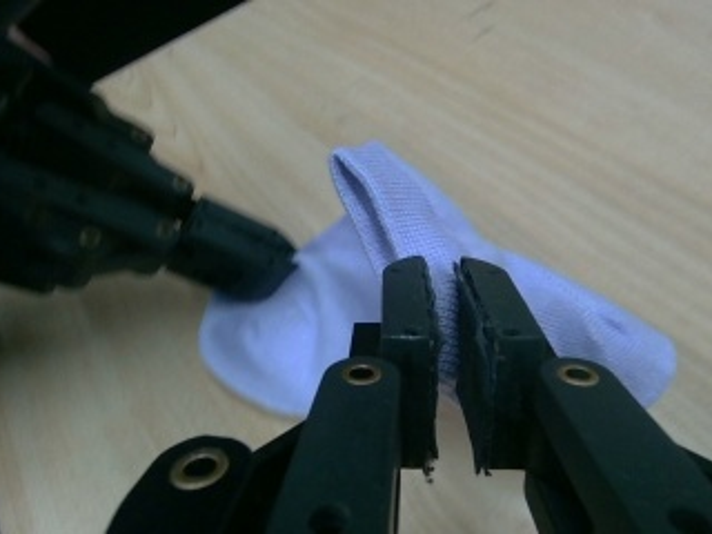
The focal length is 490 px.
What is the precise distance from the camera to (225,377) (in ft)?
0.58

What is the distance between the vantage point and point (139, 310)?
0.21 meters

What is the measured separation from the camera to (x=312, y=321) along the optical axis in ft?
0.59

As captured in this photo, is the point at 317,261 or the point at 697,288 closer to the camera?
the point at 697,288

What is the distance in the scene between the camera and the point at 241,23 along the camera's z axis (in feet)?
1.11

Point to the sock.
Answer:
[561,319]

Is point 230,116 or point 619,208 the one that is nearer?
point 619,208

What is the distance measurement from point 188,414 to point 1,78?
119mm

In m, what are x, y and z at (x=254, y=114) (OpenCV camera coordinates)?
(-0.055, -0.084, 0.271)

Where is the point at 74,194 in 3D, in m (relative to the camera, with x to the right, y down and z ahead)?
(-0.081, -0.021, 0.148)

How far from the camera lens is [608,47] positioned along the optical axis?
23.5cm

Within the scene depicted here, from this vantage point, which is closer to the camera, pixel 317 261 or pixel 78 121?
pixel 78 121

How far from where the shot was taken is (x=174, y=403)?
178mm

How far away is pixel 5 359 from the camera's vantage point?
0.21m

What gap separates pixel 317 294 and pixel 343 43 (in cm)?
18.3

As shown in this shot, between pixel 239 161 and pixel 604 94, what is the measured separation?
0.593 ft

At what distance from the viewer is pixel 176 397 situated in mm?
180

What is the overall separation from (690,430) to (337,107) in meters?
0.21
